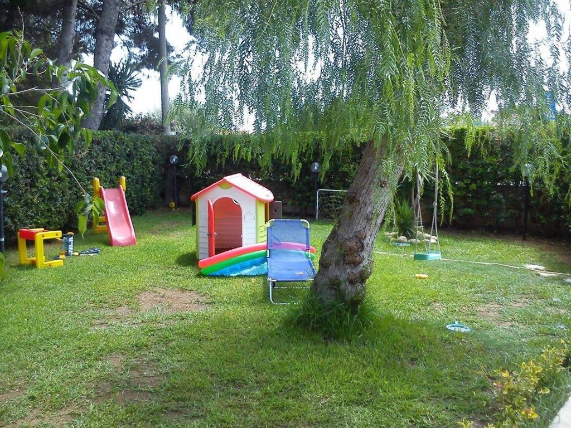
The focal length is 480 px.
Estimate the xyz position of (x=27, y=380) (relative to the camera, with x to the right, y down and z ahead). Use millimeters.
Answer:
(-1767, 1142, 3299)

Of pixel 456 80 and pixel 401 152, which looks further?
pixel 456 80

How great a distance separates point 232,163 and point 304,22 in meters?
10.4

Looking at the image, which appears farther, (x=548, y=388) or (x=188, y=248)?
(x=188, y=248)

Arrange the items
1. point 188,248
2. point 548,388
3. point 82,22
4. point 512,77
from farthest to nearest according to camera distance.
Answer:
point 82,22 > point 188,248 > point 512,77 > point 548,388

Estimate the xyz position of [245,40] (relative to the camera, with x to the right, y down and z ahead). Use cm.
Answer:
(-21, -93, 258)

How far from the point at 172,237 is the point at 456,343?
264 inches

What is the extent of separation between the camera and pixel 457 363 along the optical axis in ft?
11.5

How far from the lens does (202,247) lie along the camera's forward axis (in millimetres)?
7223

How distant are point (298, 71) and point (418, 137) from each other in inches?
33.8

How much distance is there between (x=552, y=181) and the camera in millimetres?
3561

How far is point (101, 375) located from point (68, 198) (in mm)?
6651

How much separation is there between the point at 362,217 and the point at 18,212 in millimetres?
6372

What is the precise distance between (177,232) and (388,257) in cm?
463

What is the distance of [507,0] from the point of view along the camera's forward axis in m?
3.33

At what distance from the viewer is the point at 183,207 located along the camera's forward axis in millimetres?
13773

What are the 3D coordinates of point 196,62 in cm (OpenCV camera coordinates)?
(-49, -83, 265)

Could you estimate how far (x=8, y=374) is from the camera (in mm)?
3395

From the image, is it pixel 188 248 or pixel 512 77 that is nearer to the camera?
pixel 512 77

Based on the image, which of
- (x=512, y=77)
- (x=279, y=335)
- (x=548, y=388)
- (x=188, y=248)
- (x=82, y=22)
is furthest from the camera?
(x=82, y=22)

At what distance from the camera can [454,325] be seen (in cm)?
436

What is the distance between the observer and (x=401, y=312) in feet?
15.7

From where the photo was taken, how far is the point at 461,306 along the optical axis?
5.03 meters
